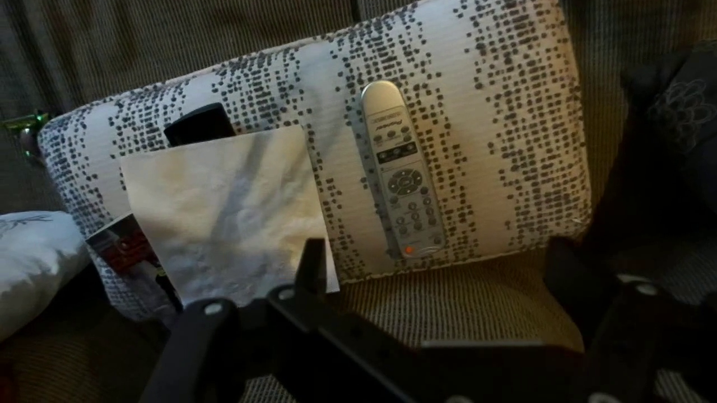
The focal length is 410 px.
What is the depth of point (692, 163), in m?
0.428
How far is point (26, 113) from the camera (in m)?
0.597
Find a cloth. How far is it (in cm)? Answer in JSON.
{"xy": [230, 213], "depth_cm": 37.8}
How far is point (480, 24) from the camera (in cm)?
36.1
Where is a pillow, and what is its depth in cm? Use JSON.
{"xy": [504, 168], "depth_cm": 37.6}
